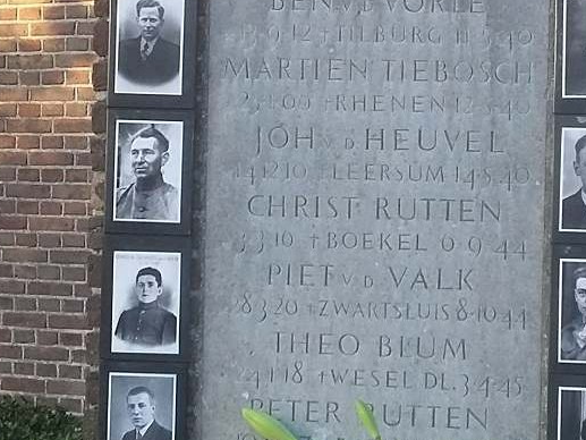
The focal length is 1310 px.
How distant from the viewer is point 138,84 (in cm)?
335

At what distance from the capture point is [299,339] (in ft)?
11.0

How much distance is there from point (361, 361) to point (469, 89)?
2.43ft

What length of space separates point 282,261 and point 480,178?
21.4 inches

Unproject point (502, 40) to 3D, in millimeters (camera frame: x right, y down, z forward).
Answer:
(525, -450, 3242)

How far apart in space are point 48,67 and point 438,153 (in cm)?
364

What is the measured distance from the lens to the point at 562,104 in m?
3.19

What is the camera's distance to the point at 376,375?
3.32 metres

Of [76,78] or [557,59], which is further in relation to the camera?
[76,78]

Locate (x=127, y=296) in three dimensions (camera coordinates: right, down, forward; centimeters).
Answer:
(-42, 19, 337)

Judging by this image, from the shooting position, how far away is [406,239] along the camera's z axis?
3.30 meters

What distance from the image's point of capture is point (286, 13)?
3322mm

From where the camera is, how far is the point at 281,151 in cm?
333

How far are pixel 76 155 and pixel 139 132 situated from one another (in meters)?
3.18

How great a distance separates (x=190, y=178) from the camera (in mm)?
3339

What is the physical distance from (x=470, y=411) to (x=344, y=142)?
0.75 m

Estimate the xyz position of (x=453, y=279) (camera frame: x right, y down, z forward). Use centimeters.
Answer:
(40, 15, 328)

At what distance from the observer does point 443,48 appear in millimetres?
3263

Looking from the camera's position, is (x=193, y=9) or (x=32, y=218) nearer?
(x=193, y=9)

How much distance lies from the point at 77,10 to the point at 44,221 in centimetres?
105

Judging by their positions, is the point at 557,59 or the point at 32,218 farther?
the point at 32,218
